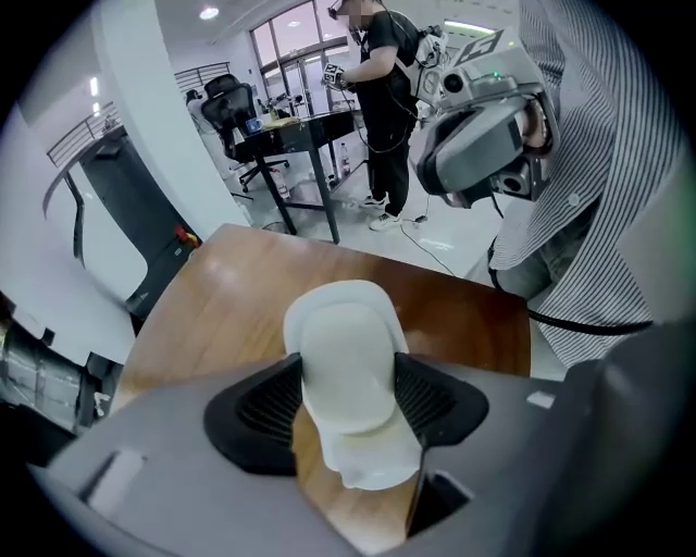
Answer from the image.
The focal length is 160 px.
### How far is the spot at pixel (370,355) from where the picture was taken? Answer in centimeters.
Somewhere near 9.2 centimeters.

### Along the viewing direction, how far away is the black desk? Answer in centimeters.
Maybe 66.5 centimeters.

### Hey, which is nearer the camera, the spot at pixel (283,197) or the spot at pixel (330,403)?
It's the spot at pixel (330,403).

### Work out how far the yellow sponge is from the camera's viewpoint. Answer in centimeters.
I can't spot any yellow sponge.

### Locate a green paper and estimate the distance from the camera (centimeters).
No green paper in view, so I can't say.

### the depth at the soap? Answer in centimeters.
Estimated at 9.2 centimeters.

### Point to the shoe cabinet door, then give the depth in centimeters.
I can't spot any shoe cabinet door.

